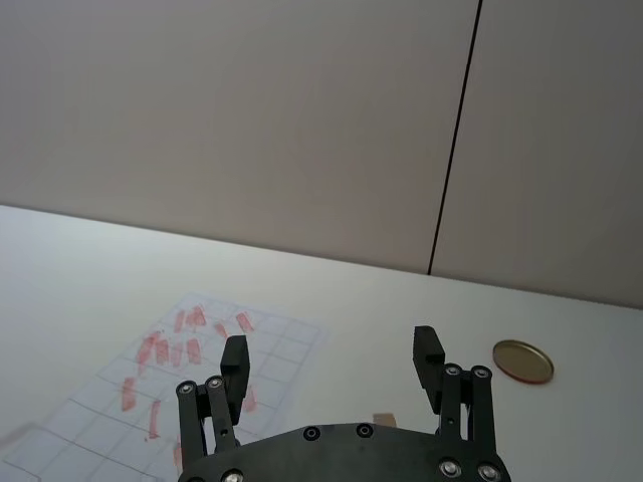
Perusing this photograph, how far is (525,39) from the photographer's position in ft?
1.40

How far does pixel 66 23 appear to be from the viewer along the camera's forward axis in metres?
0.56

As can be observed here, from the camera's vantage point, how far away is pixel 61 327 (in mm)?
484

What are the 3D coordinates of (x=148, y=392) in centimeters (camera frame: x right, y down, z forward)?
(-17.7, 15.9, 41.3)

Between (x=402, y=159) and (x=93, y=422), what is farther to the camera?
(x=402, y=159)

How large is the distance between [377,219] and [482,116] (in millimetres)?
191

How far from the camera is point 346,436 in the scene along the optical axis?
4.05 inches

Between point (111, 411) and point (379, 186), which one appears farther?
point (379, 186)

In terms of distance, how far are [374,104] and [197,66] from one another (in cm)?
25.0

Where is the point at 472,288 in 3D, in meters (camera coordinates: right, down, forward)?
(0.221, 0.067, 0.560)

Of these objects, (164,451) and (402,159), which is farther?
(402,159)

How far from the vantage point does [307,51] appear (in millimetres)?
494

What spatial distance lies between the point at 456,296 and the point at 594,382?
0.18m

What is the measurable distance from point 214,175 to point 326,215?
0.19 meters

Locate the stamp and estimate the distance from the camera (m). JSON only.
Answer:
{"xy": [385, 417], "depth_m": 0.390}

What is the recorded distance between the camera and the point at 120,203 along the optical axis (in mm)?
692

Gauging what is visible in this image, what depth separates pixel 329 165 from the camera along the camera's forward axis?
0.55 meters

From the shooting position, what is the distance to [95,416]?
389 millimetres
